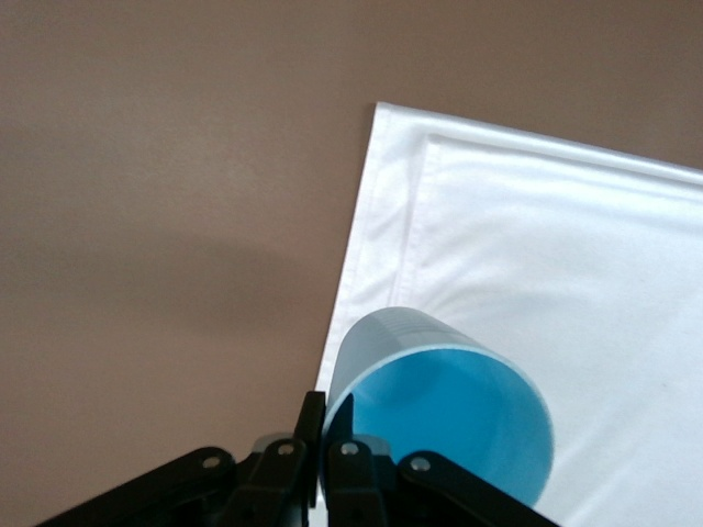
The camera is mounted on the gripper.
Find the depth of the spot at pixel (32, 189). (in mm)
324 mm from the camera.
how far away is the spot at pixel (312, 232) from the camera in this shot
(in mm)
I'd estimate 332 mm.
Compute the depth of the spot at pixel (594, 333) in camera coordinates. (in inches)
It's roughly 13.7 in from the lens.
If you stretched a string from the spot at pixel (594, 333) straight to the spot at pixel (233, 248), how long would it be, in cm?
approx 30.0 cm
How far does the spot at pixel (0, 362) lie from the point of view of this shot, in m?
Around 0.345 m.
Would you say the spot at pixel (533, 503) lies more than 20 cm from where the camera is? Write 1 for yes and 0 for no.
0
